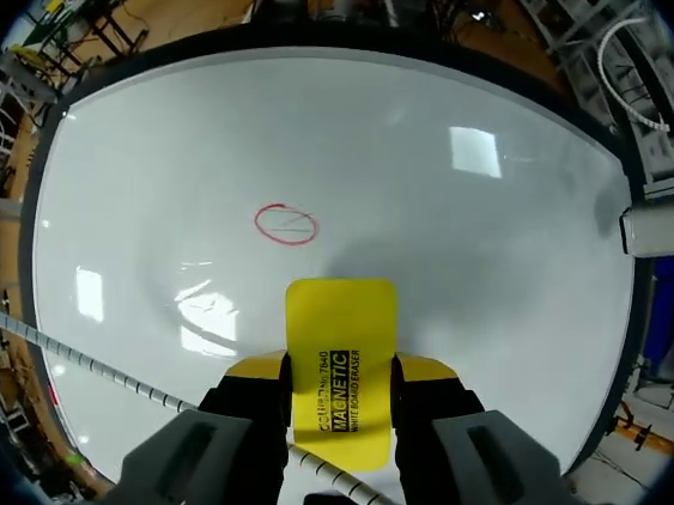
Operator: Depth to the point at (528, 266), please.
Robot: Around 16.7 cm
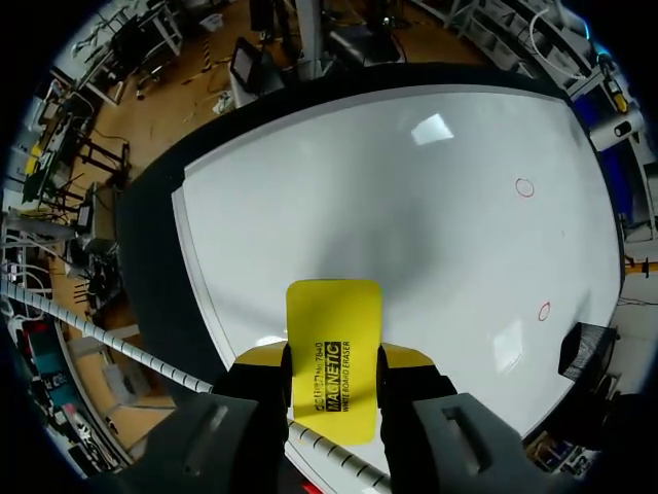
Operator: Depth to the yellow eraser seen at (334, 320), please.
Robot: Around 9.4 cm
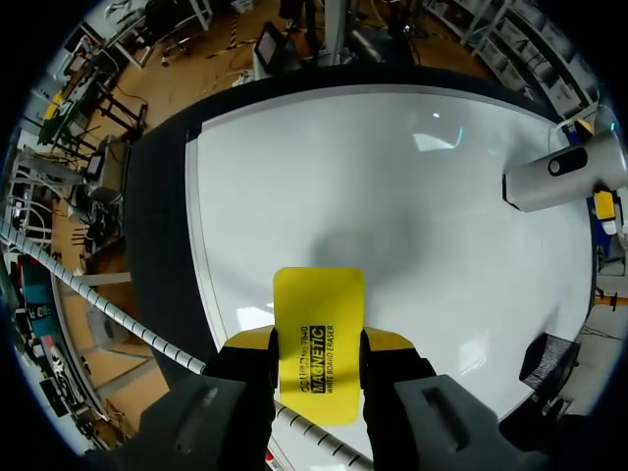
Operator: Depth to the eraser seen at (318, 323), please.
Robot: Around 9.2 cm
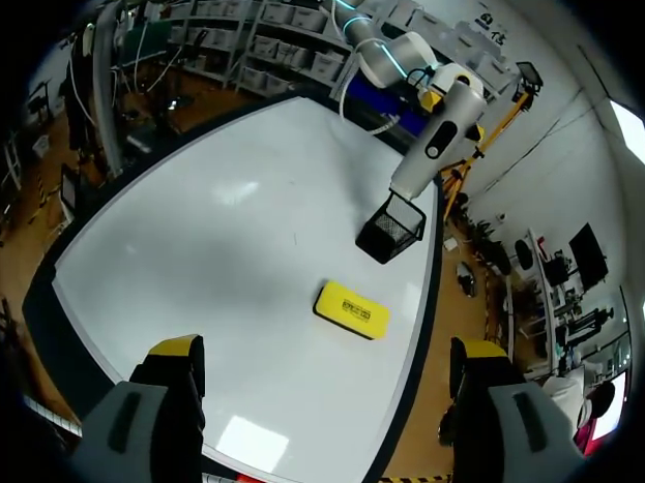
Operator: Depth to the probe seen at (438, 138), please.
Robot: Around 21.7 cm
